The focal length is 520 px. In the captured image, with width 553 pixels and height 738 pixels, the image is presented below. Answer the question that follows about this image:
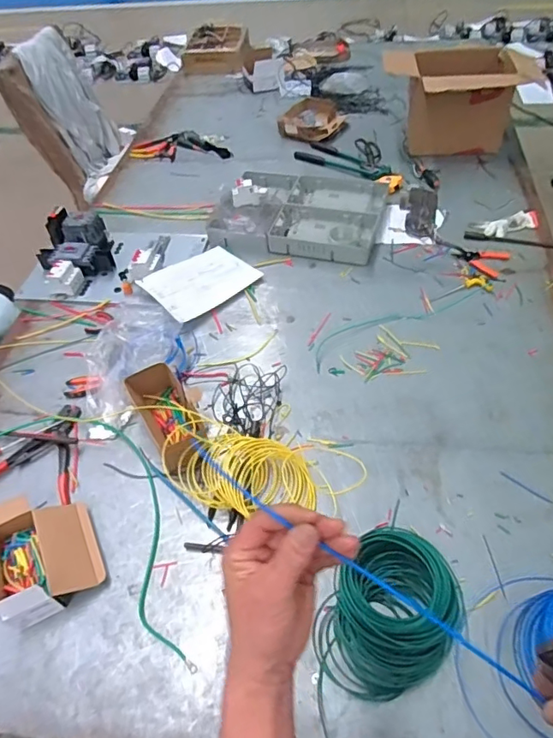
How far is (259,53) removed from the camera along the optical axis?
88.88 inches

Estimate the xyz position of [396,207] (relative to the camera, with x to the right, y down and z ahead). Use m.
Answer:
(0.372, -0.499, 1.610)

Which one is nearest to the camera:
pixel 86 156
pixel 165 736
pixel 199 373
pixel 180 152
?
pixel 165 736

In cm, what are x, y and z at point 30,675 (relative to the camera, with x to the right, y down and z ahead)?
(-40.4, 50.2, 85.4)

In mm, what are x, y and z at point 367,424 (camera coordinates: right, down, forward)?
(198, 120, 1131)

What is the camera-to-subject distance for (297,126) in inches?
75.46

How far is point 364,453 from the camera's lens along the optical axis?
1.089 metres

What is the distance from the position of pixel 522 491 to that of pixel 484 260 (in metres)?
0.703

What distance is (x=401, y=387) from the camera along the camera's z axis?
3.871 ft

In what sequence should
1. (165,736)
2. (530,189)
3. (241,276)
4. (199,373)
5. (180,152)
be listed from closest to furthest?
(165,736) < (199,373) < (241,276) < (530,189) < (180,152)

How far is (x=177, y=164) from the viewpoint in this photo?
6.174 ft

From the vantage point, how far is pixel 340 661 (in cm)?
84.2

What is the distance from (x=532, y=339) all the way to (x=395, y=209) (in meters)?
0.610

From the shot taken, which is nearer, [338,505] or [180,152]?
[338,505]

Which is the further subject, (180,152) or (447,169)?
(180,152)

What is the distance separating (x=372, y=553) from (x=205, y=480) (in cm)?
34.7

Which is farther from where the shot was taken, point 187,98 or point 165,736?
point 187,98

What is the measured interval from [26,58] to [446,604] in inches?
86.02

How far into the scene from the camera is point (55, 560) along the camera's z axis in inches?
36.79

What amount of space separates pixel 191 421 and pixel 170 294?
1.403 ft

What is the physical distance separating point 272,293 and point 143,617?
2.779 feet

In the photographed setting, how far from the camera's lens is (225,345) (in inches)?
51.57

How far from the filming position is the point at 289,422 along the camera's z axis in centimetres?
115.2
